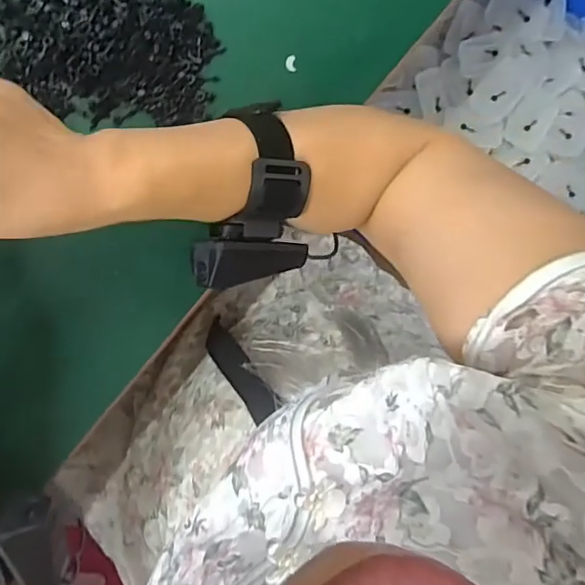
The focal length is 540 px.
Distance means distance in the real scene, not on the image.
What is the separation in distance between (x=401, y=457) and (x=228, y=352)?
202mm

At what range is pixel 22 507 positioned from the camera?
30.0cm

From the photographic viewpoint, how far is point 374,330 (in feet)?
1.420

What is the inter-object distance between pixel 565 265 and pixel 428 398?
0.243 ft

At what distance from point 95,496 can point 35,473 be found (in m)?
0.152

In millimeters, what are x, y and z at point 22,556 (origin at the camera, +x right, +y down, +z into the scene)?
(-148, 142, 294)

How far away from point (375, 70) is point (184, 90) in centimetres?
13.3

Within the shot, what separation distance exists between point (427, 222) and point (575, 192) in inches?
19.19

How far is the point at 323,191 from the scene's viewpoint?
30.4cm

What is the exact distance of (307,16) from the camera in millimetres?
355

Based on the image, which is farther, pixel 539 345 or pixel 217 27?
pixel 217 27

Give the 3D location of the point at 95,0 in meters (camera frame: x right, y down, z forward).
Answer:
(-0.125, -0.187, 0.309)

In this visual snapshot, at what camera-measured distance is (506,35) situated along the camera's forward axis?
2.048 feet

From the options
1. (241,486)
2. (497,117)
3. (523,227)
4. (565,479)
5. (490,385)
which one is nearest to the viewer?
(565,479)

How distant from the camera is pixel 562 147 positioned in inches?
26.55

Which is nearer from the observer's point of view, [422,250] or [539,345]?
[539,345]

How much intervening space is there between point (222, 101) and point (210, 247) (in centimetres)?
11.5

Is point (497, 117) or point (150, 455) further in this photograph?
point (497, 117)

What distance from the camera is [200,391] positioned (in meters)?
0.426

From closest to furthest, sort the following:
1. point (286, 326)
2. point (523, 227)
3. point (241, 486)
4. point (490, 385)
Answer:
1. point (490, 385)
2. point (523, 227)
3. point (241, 486)
4. point (286, 326)

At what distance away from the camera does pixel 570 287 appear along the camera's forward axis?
0.220 m

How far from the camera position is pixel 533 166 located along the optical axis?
26.22 inches

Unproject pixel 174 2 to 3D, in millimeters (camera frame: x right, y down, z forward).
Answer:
(-77, -189, 323)
